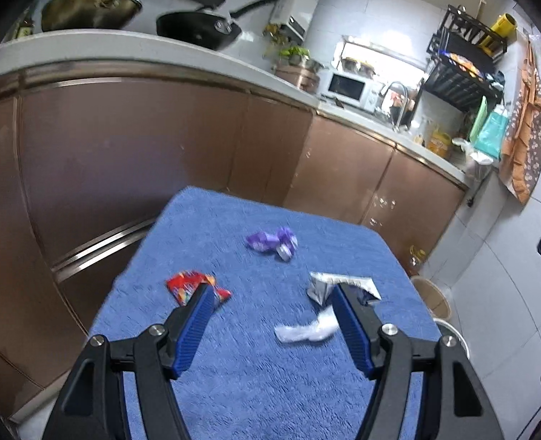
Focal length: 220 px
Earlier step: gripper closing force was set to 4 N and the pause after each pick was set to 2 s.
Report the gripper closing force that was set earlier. The gripper closing force was set to 4 N.
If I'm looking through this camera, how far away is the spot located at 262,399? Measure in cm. The depth of the spot located at 262,399 is 18.5 cm.
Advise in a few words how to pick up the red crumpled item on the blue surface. Pinch a raised fold gently
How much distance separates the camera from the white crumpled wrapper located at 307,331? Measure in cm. The white crumpled wrapper located at 307,331 has a depth from the camera of 26.2 cm.
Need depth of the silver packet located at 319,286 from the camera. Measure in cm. From where the picture was taken, the silver packet located at 319,286 is about 32.2 cm away.
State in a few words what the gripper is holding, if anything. Nothing, it is empty
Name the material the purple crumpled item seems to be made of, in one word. Plastic
